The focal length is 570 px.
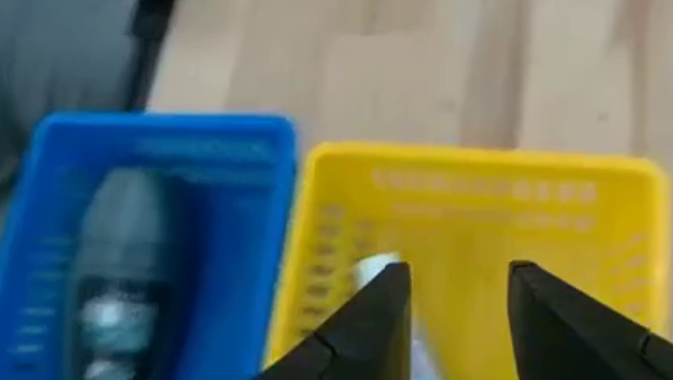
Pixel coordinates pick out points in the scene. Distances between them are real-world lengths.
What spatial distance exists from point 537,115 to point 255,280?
13.6 centimetres

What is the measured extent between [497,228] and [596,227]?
1.41 inches

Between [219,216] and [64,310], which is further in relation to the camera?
[219,216]

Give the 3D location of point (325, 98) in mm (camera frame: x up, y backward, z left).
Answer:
(42, -263, 4)

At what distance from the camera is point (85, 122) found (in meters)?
0.230

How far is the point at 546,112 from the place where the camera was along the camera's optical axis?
0.224 m

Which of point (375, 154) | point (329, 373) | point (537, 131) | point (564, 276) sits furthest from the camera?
point (537, 131)

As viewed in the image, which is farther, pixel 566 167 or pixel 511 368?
pixel 511 368

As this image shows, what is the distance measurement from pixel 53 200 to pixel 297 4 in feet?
0.456

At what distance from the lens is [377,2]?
0.877 feet

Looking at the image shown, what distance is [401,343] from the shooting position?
0.265 ft

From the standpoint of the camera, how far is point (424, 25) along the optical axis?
255mm

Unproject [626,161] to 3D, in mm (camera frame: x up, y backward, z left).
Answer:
(8, -154, -82)

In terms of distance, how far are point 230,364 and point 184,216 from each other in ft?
0.209

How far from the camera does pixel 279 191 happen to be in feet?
0.634

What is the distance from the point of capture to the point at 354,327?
0.076 m

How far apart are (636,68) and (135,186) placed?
0.203m

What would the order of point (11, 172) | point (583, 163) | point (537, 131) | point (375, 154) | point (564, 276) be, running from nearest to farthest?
1. point (583, 163)
2. point (375, 154)
3. point (564, 276)
4. point (537, 131)
5. point (11, 172)

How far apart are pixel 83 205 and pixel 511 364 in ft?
0.590

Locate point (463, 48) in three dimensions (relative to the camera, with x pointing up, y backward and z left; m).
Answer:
(0.062, -0.245, -0.056)

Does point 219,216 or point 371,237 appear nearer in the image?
point 371,237

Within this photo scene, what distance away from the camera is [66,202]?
241 millimetres

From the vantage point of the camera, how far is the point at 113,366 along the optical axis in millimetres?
228
